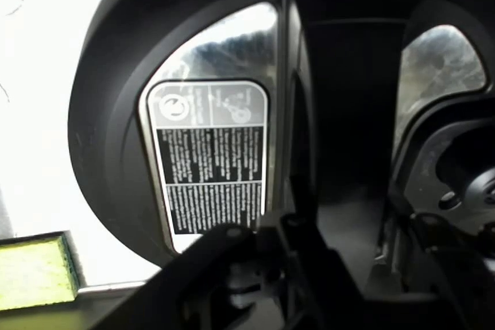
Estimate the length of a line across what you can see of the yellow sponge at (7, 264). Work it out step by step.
Real span: about 7.4 cm
Edge pixels: (4, 241), (14, 308)
Apparent span = sqrt((14 - 4)^2 + (308 - 241)^2) = 68 px
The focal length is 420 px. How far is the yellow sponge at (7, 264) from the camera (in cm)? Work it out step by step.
Distance = focal length * real span / apparent span = 420 * 7.4 / 68 = 45.7 cm
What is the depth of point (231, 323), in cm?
11.8
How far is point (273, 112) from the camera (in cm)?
16.7
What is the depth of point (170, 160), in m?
0.175
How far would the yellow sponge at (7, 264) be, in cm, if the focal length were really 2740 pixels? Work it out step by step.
Distance = focal length * real span / apparent span = 2740 * 7.4 / 68 = 298.2 cm
